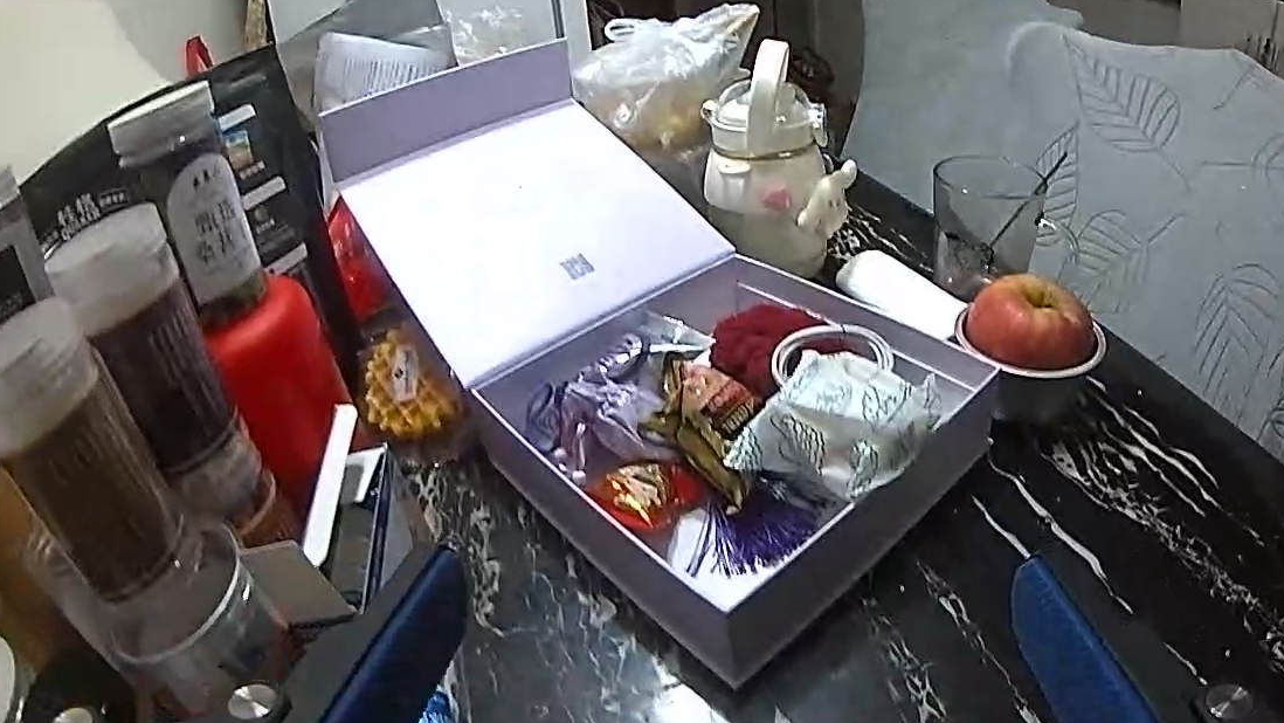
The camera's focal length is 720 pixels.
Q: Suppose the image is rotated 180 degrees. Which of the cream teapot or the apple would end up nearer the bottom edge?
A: the cream teapot
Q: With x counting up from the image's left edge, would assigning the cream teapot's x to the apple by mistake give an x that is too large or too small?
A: too small
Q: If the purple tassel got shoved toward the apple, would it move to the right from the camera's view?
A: yes
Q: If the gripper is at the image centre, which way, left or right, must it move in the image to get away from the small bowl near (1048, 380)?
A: left
